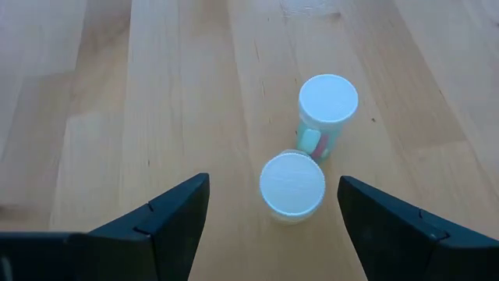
the round cap at x=291, y=176 offset left or right of the gripper: right: 0.7 cm
required vertical end effector shift to the round cap at x=291, y=176, wrist frame: up: 0.6 cm
